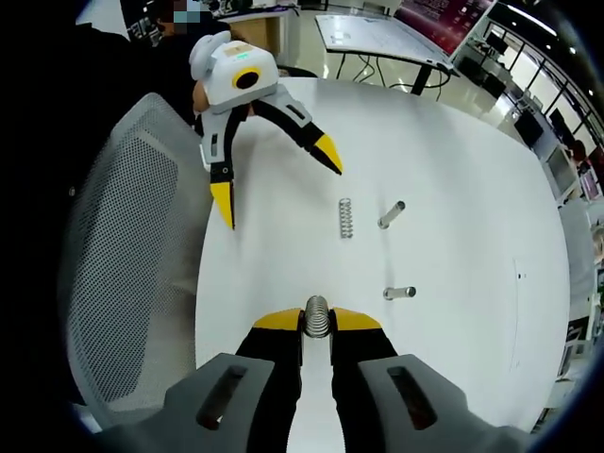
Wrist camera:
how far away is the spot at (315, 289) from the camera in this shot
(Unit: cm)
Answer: Somewhere near 22.6cm.
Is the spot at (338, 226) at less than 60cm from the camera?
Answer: yes
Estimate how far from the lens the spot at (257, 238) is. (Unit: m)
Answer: Around 0.247m.
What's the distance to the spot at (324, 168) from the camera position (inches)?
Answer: Estimated at 11.5in.
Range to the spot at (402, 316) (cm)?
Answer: Estimated at 21.4cm.
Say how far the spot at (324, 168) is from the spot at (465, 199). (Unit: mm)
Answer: Looks like 268mm.
